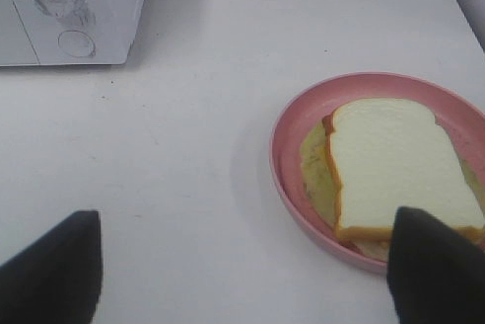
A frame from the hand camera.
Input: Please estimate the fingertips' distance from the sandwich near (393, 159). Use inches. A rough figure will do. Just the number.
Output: 12
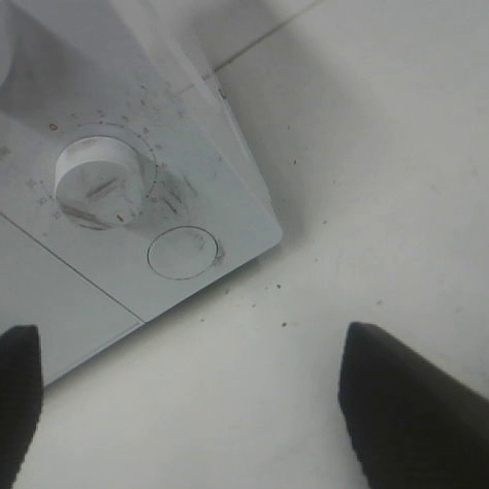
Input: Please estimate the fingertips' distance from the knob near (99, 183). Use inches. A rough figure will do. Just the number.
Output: 4
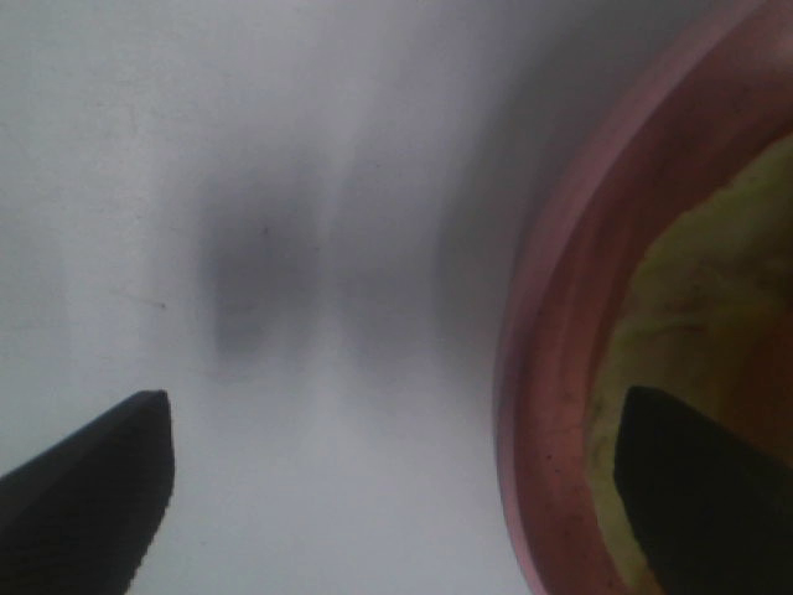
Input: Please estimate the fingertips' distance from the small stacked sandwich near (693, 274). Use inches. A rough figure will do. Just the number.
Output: 3
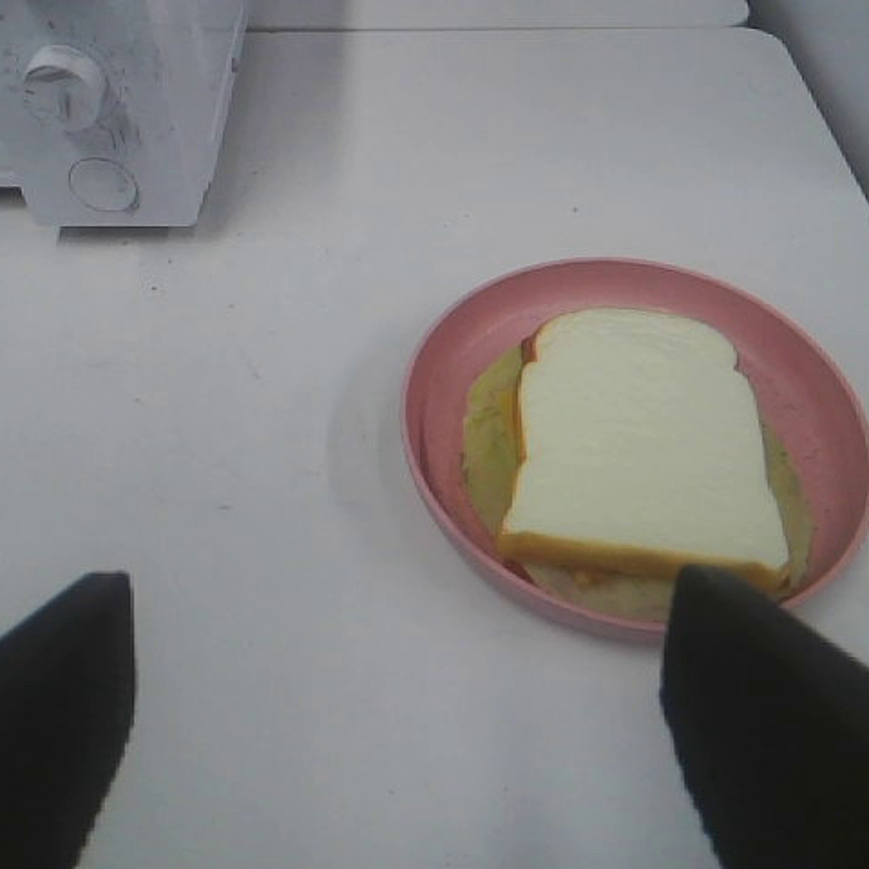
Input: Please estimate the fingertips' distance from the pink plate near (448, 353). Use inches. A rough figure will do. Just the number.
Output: 13
